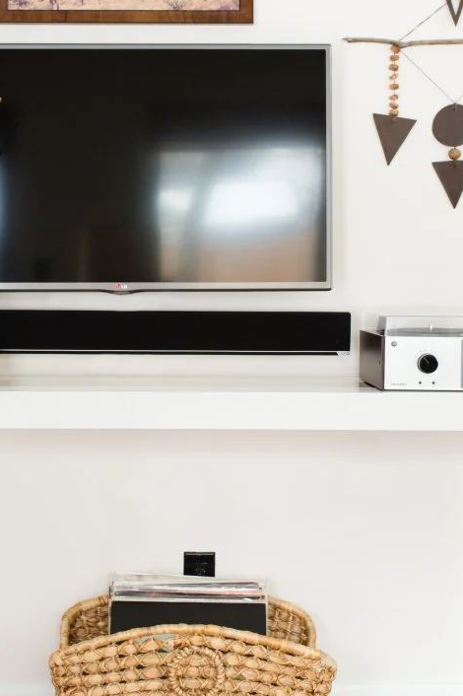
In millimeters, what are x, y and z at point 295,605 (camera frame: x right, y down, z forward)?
(154, 629, 2466)

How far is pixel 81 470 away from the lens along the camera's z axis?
8.29 ft

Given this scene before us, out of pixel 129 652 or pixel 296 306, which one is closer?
pixel 129 652

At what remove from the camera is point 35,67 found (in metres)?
2.35

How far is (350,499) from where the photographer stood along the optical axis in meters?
2.57

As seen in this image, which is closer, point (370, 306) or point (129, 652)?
point (129, 652)

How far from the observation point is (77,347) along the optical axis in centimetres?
246

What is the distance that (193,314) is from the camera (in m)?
2.47

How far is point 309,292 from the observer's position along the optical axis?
8.26ft

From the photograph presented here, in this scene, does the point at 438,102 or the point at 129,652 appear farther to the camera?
the point at 438,102

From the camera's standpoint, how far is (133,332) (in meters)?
2.46

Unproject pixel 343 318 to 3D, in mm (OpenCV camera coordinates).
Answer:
(280, -74, 2490)

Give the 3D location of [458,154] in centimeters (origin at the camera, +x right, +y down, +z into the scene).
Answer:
(58, -49, 252)

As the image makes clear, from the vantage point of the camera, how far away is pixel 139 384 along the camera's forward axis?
2.44 metres

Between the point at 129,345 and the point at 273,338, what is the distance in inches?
14.2

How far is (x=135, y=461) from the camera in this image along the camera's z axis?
253 centimetres

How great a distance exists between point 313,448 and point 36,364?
74cm

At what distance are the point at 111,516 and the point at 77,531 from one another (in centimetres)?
10

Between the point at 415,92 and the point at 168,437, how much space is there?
1.08 meters

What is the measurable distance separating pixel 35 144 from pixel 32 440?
0.75 m

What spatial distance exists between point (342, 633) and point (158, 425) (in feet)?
2.74
